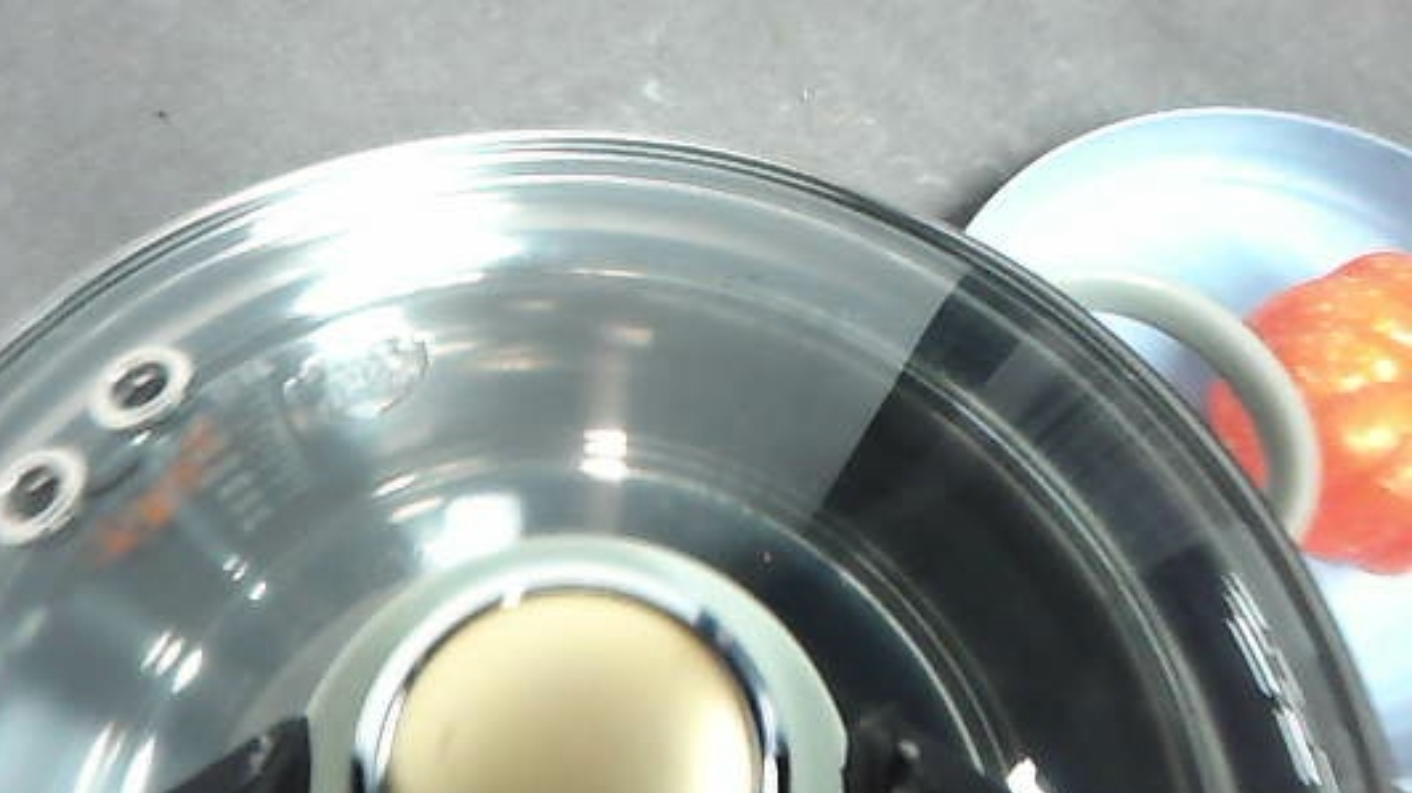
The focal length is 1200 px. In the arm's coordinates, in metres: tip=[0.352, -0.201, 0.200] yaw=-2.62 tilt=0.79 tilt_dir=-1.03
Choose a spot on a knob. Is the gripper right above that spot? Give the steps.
Knob: pixel (569, 762)
Spot straight below the gripper: (581, 754)
Offset right in the picture ~ -0.001 m
Offset up in the picture ~ -0.003 m
Picture right, in the arm's axes = (cos(yaw), sin(yaw)) = (cos(-2.62), sin(-2.62)) = (-0.867, -0.498)
Picture up, in the arm's axes = (-sin(yaw), cos(yaw)) = (0.498, -0.867)
Move = offset right * picture right + offset up * picture up = -0.001 * (-0.867, -0.498) + (-0.003) * (0.498, -0.867) = (-0.001, 0.003) m
Target = tip + move = (0.352, -0.201) + (-0.001, 0.003) = (0.351, -0.198) m
Distance to move = sqrt((-0.001)**2 + 0.003**2) = 0.003 m
Lined up (within 0.02 m)? 0.003 < 0.02, so yes
